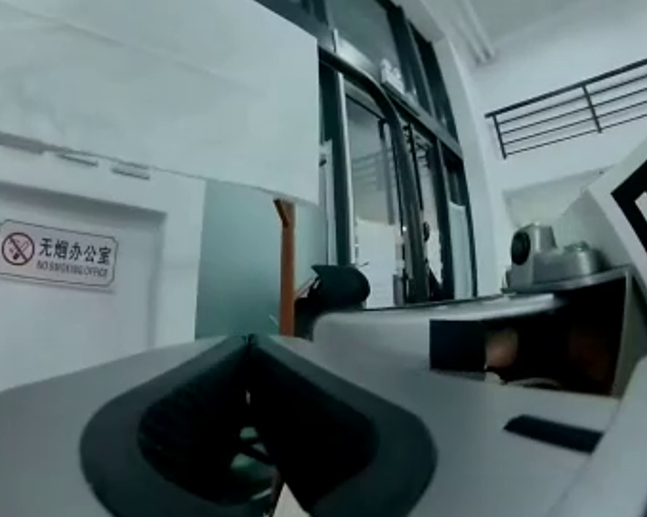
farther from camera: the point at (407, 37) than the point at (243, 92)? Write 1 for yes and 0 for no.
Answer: 1
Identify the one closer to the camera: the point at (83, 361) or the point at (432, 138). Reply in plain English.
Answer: Measured from the camera, the closer of the point at (83, 361) and the point at (432, 138) is the point at (83, 361).
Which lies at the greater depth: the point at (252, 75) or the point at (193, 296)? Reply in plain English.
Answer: Measured from the camera, the farther of the point at (252, 75) and the point at (193, 296) is the point at (193, 296).
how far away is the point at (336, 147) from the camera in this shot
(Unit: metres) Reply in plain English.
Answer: The point at (336, 147) lies at roughly 1.582 meters from the camera.
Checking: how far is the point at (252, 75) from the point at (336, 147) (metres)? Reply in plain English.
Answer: The 3D distance between the point at (252, 75) and the point at (336, 147) comes to 1.391 meters.
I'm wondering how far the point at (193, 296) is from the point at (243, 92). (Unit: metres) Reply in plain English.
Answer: A string stretched from the point at (243, 92) to the point at (193, 296) would measure 0.501 meters.
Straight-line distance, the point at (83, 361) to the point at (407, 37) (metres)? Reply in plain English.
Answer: The estimated distance from the point at (407, 37) to the point at (83, 361) is 4.274 meters.
